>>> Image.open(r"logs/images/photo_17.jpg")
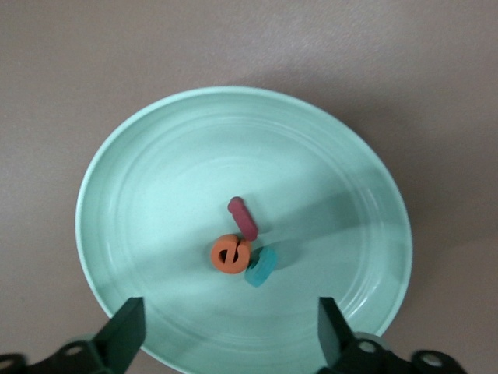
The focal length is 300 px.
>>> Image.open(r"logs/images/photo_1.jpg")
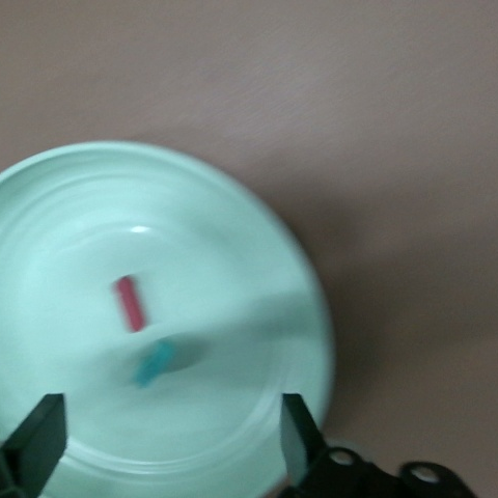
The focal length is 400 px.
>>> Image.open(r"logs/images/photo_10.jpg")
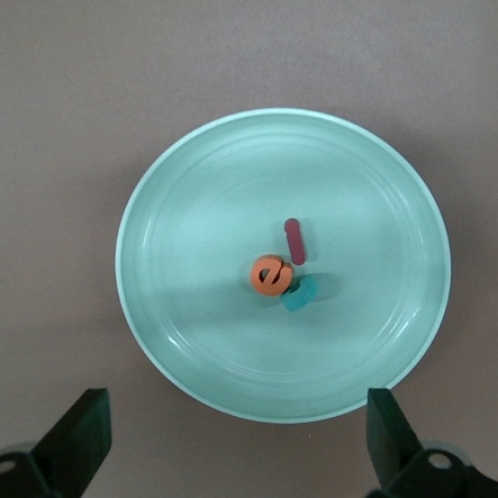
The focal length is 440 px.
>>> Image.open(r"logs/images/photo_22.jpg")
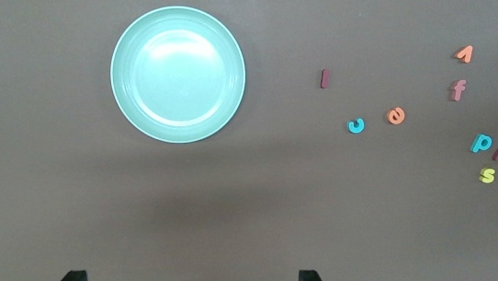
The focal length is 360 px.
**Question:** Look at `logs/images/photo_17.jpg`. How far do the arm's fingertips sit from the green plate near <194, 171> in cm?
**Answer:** 7.9 cm

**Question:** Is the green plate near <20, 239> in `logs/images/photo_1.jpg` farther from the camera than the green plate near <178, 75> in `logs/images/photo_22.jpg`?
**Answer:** no

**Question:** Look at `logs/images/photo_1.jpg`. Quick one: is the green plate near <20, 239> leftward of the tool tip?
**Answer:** yes

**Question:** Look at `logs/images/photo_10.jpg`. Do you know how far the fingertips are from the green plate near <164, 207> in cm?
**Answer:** 13.6 cm

